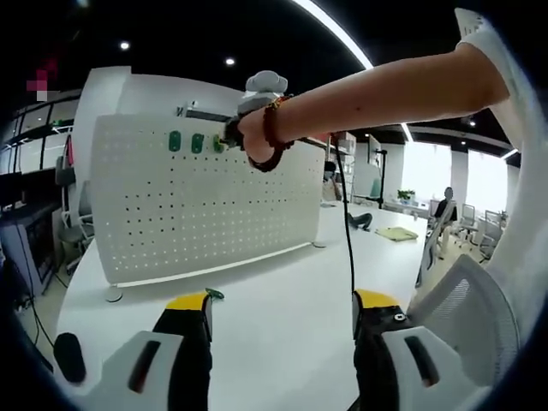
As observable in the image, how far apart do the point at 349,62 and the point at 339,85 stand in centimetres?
318.5

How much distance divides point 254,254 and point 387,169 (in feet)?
19.20

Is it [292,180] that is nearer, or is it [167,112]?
[292,180]

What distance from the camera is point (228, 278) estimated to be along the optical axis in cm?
41.3

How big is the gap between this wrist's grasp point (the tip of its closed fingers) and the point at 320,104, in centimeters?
14.7

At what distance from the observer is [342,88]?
0.12m

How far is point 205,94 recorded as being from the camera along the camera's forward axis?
7.603ft

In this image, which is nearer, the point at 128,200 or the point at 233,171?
the point at 128,200

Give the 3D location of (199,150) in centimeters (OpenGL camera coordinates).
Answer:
(-17.2, 13.1, -35.7)

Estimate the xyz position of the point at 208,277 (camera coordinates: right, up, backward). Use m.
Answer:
(-0.172, -0.168, -0.403)

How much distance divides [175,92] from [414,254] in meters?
3.23

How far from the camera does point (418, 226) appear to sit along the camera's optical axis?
1099 mm

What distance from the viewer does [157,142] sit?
29.1 centimetres

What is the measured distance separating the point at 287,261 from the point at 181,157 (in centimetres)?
41.0

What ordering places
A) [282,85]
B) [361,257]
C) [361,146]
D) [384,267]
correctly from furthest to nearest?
[361,146], [361,257], [384,267], [282,85]

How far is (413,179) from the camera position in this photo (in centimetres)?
438.9

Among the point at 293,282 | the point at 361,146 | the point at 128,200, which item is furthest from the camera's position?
the point at 361,146

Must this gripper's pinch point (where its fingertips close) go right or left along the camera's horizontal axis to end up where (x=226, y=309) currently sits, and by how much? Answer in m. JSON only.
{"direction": "left", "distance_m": 0.097}

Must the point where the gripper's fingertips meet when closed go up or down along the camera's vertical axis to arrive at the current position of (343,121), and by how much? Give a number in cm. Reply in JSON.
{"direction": "up", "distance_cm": 12.6}

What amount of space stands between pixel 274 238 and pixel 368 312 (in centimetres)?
49.2

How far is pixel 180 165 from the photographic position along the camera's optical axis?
1.101ft

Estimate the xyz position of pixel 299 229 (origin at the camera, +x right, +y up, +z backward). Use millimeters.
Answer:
(75, -71, -639)

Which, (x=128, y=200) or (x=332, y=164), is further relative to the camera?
(x=332, y=164)

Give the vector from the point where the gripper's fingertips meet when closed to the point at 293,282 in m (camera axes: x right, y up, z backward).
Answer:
(0.040, -0.130, -0.297)

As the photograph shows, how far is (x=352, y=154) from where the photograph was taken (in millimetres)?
4706

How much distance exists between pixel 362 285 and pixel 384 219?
107.3 centimetres

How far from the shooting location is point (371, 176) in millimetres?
4857
